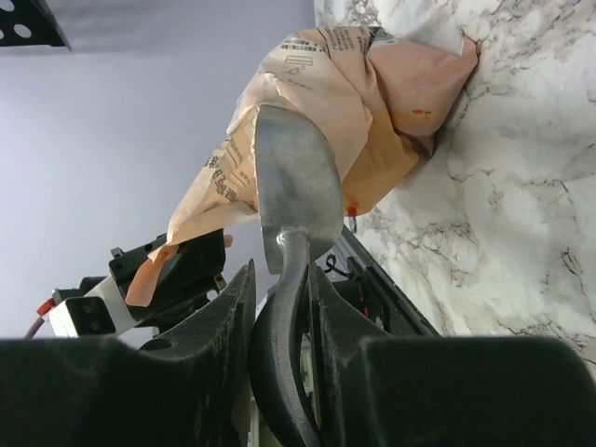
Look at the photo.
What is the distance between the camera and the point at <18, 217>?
Roughly 0.769 m from the viewpoint.

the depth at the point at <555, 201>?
Approximately 0.177 m.

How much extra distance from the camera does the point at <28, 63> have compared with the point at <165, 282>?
Something like 0.342 m.

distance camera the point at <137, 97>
That's 0.729 m.

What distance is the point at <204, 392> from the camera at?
Maybe 0.062 m.

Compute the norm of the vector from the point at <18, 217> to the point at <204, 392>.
About 0.918 m.

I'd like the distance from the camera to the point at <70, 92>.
0.712 m.

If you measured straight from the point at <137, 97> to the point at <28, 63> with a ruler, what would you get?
It's about 0.201 m.

